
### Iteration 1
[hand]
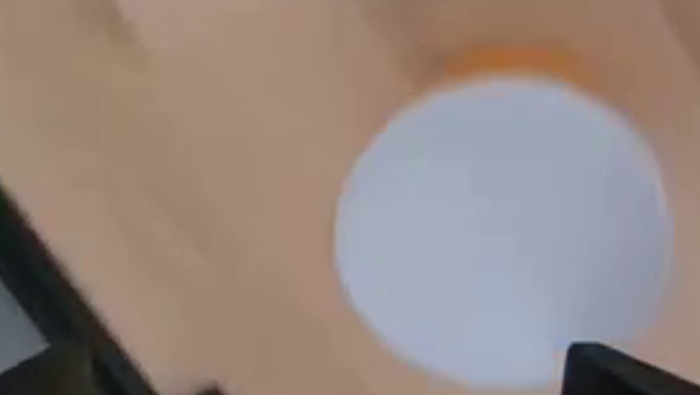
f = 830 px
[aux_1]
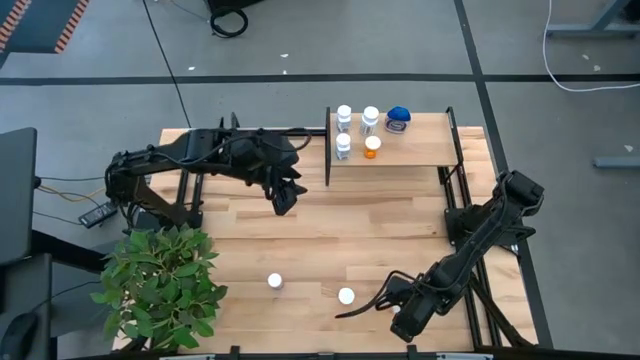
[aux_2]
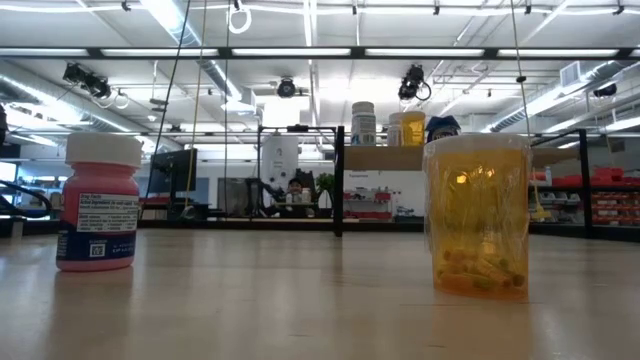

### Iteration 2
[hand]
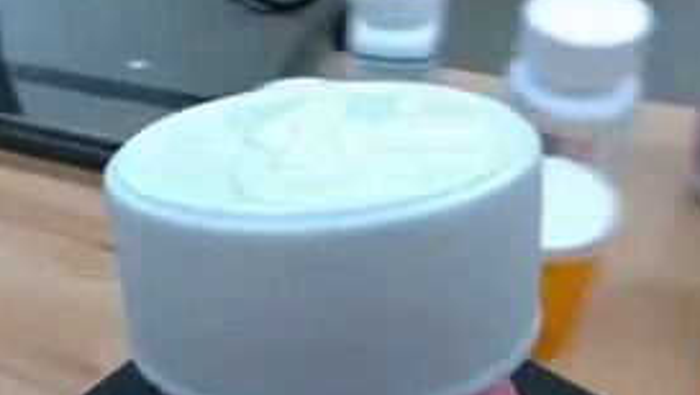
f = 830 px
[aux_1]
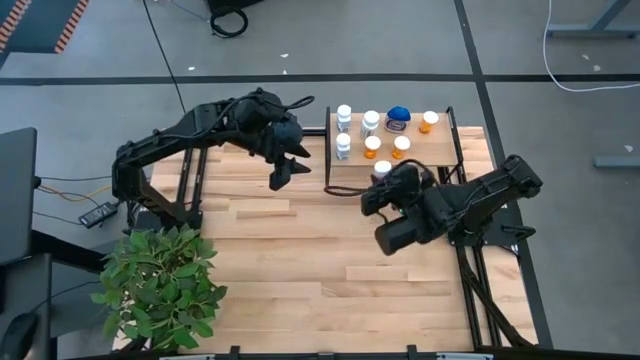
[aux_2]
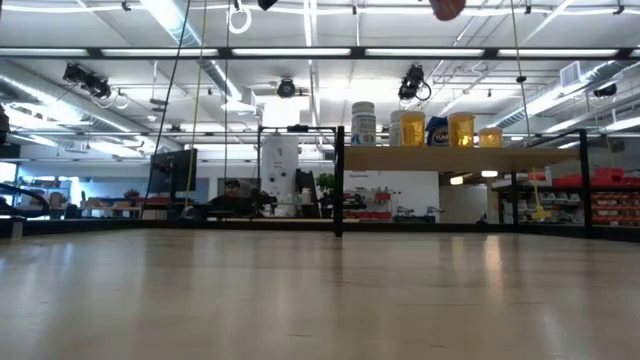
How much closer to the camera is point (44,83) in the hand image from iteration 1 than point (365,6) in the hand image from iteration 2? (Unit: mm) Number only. 167
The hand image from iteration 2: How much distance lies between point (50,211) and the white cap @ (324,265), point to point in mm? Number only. 576
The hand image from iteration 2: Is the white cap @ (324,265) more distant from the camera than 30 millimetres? yep
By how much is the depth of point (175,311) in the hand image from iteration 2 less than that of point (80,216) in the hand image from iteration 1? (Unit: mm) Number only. 136
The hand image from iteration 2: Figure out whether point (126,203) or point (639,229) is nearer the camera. point (126,203)
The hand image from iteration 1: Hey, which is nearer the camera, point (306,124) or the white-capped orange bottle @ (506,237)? white-capped orange bottle @ (506,237)
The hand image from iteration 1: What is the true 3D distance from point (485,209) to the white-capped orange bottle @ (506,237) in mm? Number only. 5
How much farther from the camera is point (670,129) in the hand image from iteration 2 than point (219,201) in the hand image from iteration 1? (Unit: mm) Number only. 216
